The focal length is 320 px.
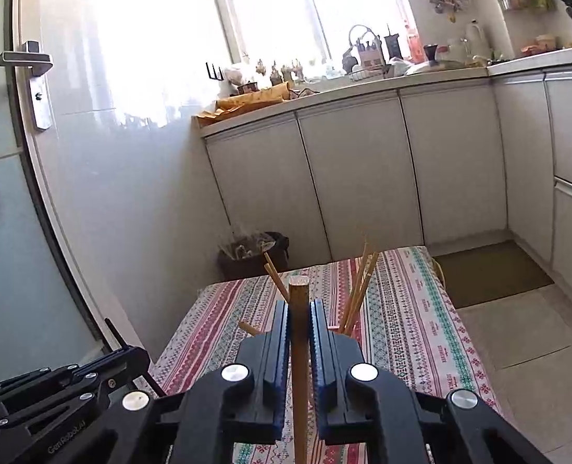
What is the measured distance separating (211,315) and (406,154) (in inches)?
35.15

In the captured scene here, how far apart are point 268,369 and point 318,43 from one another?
1.90 metres

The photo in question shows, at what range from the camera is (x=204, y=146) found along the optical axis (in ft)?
4.14

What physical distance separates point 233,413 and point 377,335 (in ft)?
1.70

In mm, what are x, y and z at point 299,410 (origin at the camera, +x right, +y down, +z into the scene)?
(5, 77, 122)

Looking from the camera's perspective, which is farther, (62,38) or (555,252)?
(555,252)

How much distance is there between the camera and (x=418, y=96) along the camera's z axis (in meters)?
1.04

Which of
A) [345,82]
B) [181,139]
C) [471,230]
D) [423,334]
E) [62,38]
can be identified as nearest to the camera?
[423,334]

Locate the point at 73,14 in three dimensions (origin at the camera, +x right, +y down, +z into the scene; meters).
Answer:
(-0.573, -0.573, 0.562)

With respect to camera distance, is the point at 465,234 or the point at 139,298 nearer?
the point at 139,298

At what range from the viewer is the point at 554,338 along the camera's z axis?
0.64 meters

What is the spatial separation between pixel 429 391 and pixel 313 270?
0.48 metres

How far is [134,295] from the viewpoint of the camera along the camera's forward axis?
2.408 ft

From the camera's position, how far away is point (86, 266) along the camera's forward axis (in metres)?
0.48

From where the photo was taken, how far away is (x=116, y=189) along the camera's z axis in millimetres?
737

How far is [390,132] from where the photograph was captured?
3.654ft

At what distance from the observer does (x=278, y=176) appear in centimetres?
125.6
